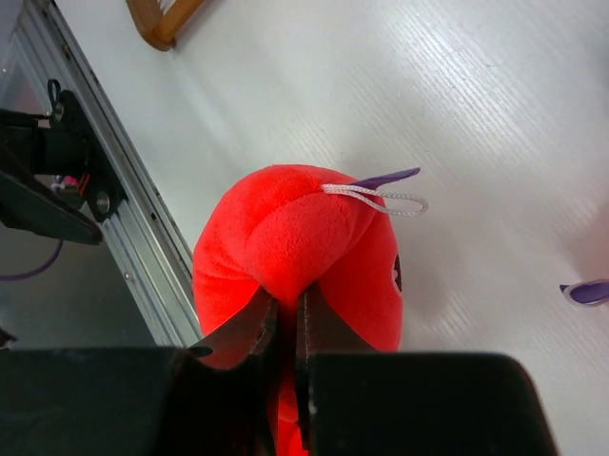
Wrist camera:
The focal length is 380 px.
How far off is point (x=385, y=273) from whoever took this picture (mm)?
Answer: roughly 145 mm
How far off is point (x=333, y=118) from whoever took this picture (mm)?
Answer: roughly 327 mm
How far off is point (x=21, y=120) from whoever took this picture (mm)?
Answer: roughly 433 mm
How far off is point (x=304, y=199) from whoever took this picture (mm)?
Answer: roughly 131 mm
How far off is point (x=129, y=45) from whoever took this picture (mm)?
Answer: roughly 462 mm
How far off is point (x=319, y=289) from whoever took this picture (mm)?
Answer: roughly 119 mm
